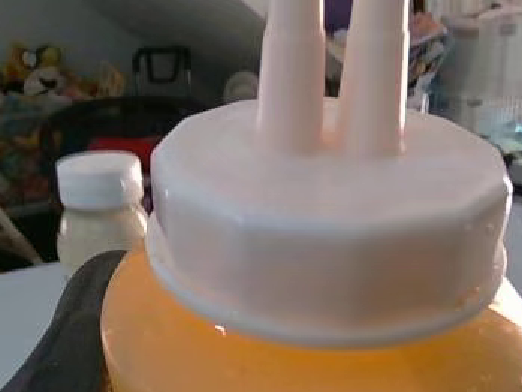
I'd like to know the width of the white cap at (94, 180). No need to be exact.
0.04m
Range to the white cap at (94, 180)? No need to be exact.
0.28m
